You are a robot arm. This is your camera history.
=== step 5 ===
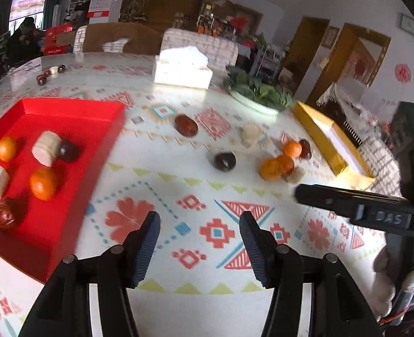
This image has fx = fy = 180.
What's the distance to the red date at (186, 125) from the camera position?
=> 248 mm
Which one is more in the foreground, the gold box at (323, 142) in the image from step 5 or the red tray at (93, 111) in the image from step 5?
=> The red tray
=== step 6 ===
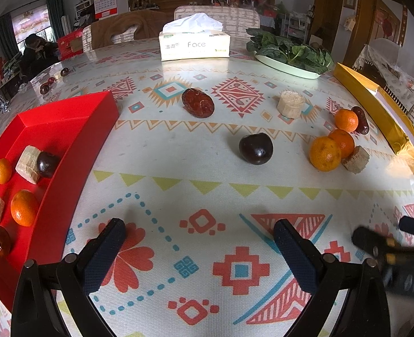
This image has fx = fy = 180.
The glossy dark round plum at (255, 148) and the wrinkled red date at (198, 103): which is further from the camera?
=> The wrinkled red date
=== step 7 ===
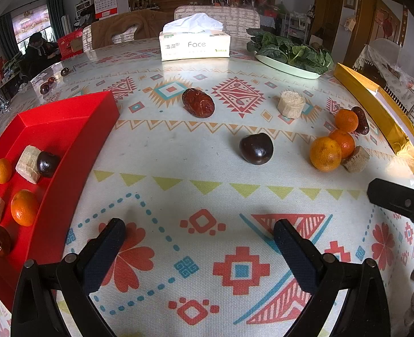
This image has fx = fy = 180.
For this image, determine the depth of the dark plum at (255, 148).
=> 133 mm
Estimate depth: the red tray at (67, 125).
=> 176 mm
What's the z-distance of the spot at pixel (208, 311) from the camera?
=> 81 mm
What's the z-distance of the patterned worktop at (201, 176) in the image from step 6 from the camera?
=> 140 mm
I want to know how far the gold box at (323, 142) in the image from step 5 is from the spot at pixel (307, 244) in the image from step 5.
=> 315 mm
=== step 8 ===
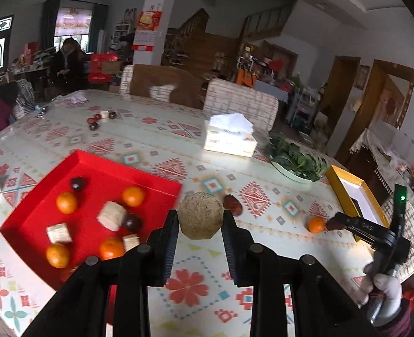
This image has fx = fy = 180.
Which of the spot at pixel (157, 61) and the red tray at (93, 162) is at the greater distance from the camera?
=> The spot at pixel (157, 61)
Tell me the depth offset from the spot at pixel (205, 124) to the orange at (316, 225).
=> -158 mm
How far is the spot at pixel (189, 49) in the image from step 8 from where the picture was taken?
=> 3288 mm
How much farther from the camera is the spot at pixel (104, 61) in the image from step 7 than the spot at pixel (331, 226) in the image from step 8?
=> 64 mm
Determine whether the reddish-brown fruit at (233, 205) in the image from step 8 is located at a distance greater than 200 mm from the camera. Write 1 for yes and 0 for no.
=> 1
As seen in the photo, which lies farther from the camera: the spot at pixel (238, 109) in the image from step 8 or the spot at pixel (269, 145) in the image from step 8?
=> The spot at pixel (238, 109) in the image from step 8
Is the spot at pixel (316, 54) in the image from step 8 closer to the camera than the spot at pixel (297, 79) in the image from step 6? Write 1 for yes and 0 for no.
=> 0
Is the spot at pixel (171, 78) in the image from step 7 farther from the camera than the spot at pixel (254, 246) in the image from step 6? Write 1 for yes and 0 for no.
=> 1
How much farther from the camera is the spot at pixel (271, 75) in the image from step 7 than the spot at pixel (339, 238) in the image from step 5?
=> 62 mm
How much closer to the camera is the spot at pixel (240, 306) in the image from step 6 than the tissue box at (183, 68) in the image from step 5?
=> 275 mm
